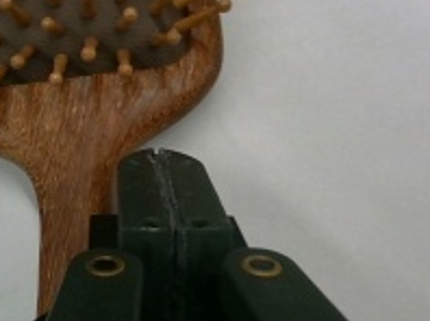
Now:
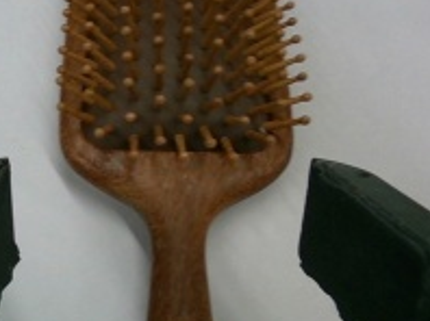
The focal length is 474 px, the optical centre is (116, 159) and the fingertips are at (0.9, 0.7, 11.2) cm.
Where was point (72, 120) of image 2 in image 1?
out of view
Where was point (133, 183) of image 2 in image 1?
[6, 129]
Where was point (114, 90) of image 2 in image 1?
out of view
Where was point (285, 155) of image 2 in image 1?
[213, 61]
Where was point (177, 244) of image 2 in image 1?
[68, 202]
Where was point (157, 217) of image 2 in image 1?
[40, 170]
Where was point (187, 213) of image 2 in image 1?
[81, 159]
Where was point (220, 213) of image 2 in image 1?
[130, 151]
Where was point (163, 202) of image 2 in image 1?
[48, 149]
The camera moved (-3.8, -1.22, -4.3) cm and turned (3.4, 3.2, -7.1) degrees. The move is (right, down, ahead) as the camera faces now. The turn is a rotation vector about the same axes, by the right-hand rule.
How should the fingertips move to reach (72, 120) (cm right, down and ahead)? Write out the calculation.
Match in image 1: out of view, so can't triangulate
Estimated depth ≈ 16.3 cm
Right of the camera = (x - centre x) * depth / focal length = (72 - 116) * 16.3 / 474 = -1.5 cm
Down from the camera = (y - centre y) * depth / focal length = (120 - 159) * 16.3 / 474 = -1.3 cm
Offset = (right, down, depth) - fingertips = (-1.5, -1.3, 16.3) - (0.9, 0.7, 11.2) = (-2.4, -2.0, 5.1) cm
Between the fingers? no
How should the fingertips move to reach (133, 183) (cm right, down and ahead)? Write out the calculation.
Match in image 1: (6, 129)
Lens distortion: small
With the camera's turn undone = (6, 129) rotated by (-3.4, -3.2, 7.1) degrees = (-19, 142)
Shift in x = -19 - 133 = -152 px
Pixels from centre = -19 - 116 = -135 px
Depth = (focal length * move right - pixels from centre * move ahead) / shift = (474 * (-3.8) - (-135) * (-4.3)) / (-152) = (-1801.2 - 580.5) / (-152) = -2381.7 / (-152) = 15.7 cm
Right of the camera = (x - centre x) * depth / focal length = (133 - 116) * 15.7 / 474 = 0.6 cm
Down from the camera = (y - centre y) * depth / focal length = (183 - 159) * 15.7 / 474 = 0.8 cm
Offset = (right, down, depth) - fingertips = (0.6, 0.8, 15.7) - (0.9, 0.7, 11.2) = (-0.3, 0.1, 4.5) cm
Between the fingers? no
